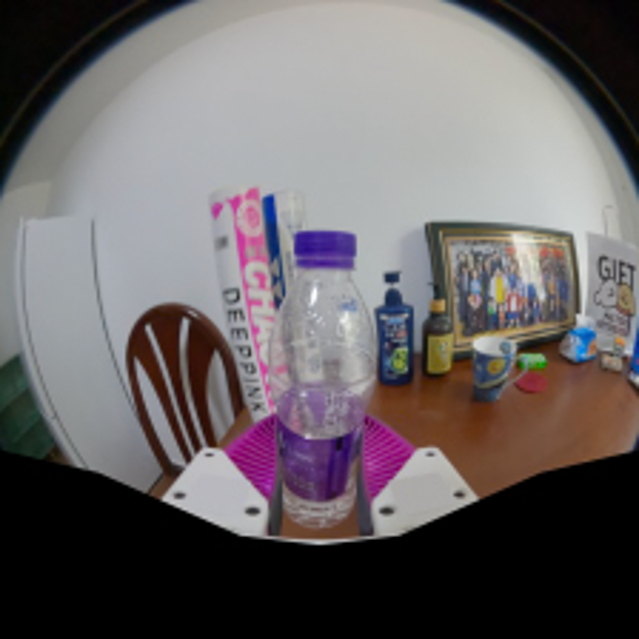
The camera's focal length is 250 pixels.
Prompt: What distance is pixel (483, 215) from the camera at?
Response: 548 millimetres

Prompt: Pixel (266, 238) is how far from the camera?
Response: 350 millimetres

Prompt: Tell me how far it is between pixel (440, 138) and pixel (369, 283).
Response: 498 millimetres

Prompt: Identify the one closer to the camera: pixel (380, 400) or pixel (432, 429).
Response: pixel (432, 429)

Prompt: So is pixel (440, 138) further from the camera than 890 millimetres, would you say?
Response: no

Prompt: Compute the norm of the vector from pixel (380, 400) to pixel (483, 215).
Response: 575 millimetres

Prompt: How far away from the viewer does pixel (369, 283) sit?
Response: 630 millimetres

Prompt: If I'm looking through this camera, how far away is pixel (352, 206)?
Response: 589 millimetres

